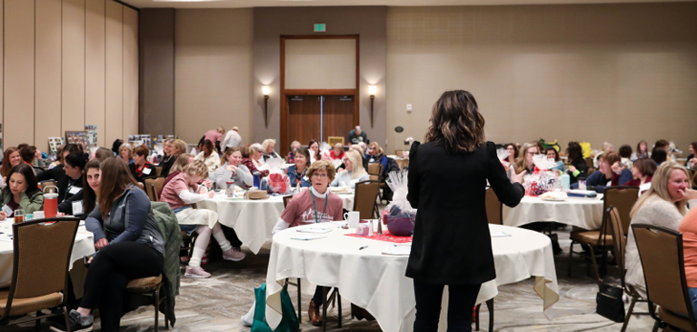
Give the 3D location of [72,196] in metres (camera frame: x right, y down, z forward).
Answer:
(-2.25, 0.24, 4.87)

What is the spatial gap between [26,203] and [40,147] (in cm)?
887

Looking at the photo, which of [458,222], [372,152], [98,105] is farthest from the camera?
[98,105]

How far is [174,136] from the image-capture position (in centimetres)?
1619

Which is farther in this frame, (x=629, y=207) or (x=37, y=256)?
(x=629, y=207)

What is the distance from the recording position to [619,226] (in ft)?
12.8

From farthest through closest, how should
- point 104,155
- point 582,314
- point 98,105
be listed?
point 98,105 > point 104,155 > point 582,314

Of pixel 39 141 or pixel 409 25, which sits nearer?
pixel 39 141

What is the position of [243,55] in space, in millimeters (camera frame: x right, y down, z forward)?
(-2821, -2968, 16156)

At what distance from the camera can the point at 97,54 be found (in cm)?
1430

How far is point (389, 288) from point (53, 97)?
12.1 meters

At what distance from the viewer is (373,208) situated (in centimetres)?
579

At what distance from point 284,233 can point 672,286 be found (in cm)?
219

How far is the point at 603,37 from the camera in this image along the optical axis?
15.6 meters

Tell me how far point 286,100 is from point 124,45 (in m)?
4.37

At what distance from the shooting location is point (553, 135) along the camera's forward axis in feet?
52.3

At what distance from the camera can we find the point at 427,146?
2.48 meters

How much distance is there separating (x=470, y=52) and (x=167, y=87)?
8.17m

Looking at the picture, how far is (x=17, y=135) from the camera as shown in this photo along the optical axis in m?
11.9

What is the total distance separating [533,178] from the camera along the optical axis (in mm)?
6328

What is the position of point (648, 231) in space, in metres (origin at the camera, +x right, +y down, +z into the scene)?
(1.54, 0.34, 3.08)

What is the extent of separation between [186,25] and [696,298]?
49.8 feet

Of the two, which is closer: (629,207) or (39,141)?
(629,207)
